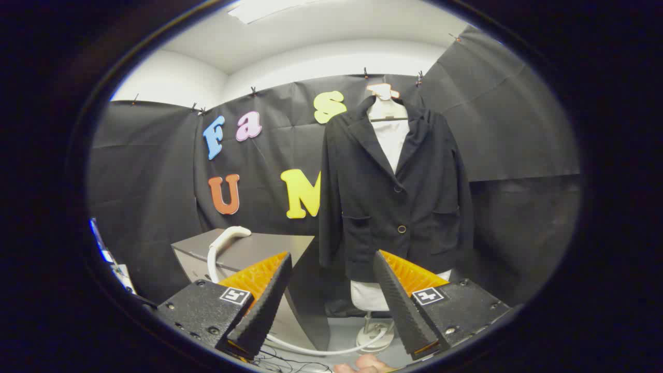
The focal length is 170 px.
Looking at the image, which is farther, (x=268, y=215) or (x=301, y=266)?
(x=268, y=215)

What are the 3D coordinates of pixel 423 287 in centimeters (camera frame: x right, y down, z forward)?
(5.6, 7.2, 7.7)

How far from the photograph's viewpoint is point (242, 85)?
107.2cm

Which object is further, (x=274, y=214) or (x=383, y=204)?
(x=274, y=214)

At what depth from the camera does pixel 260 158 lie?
943mm

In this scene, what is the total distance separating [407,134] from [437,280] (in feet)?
1.467

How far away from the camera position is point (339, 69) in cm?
93.5

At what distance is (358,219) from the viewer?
466 millimetres

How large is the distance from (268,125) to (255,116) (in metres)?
0.162

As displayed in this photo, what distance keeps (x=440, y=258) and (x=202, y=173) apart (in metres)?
1.559

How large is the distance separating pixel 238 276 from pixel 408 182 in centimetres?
44.0

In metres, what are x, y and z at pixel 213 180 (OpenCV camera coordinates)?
(-0.928, -0.073, 1.002)

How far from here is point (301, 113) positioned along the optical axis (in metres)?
0.911

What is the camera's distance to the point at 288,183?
0.941 meters

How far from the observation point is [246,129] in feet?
3.166

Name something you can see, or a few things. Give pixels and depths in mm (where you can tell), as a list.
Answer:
- white hose [319, 353]
- black jacket [396, 191]: 427 mm
- grey cabinet [259, 246]: 517 mm
- steamer [228, 235]: 504 mm
- white dress form [388, 137]: 458 mm

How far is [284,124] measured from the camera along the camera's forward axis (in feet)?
3.041
